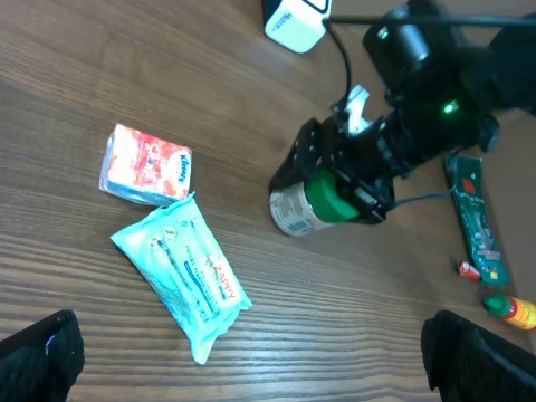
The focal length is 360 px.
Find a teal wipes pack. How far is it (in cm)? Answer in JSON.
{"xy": [169, 245], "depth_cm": 29.2}
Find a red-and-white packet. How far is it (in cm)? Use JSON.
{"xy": [146, 169], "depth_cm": 30.4}
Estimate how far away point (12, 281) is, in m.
0.24
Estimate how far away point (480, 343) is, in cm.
7.5
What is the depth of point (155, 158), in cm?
31.2
